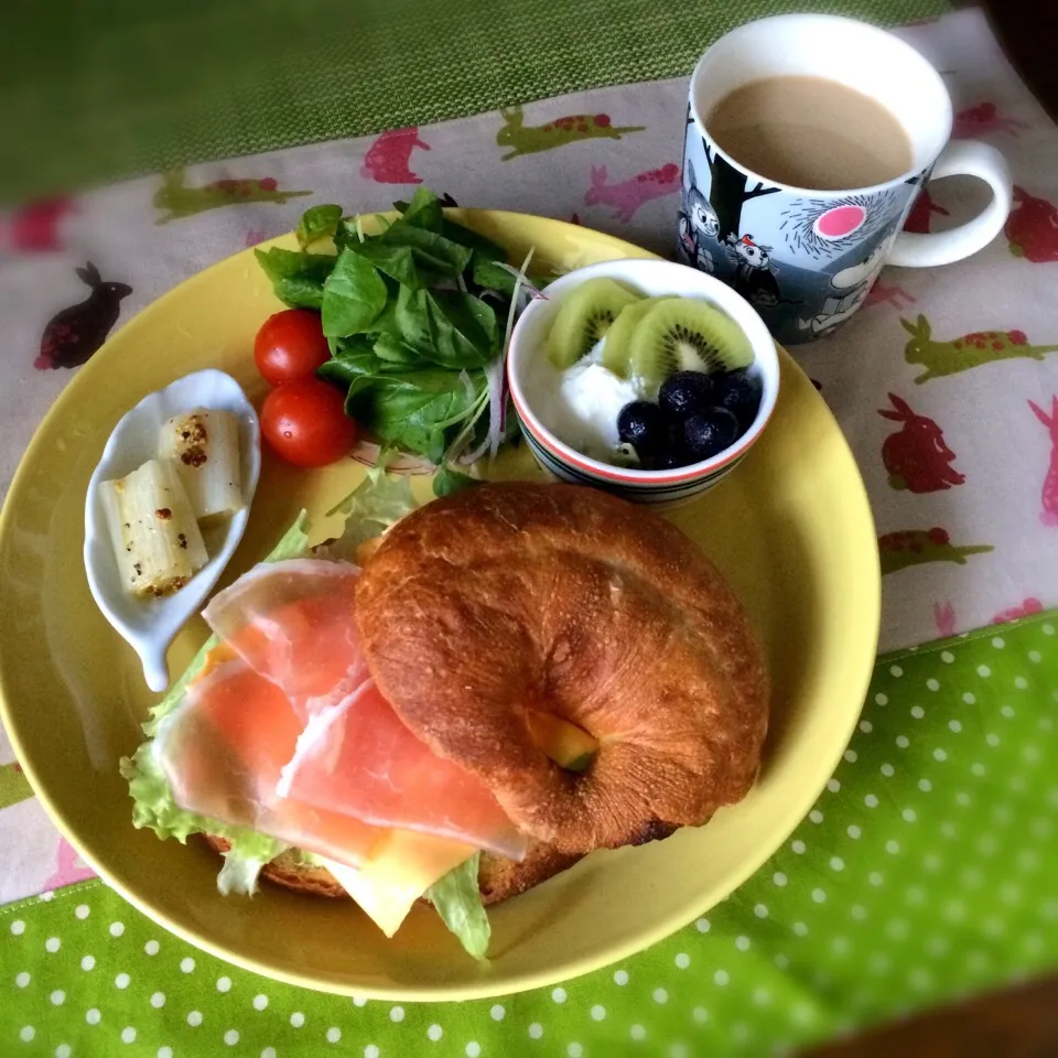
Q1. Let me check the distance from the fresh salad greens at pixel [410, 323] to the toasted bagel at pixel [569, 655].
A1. 0.116 metres.

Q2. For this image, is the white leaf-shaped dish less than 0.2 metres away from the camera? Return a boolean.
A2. False

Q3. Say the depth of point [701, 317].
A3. 0.417 metres.

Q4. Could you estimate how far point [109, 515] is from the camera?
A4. 0.424 metres.

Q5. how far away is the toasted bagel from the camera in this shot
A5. 0.383 metres.

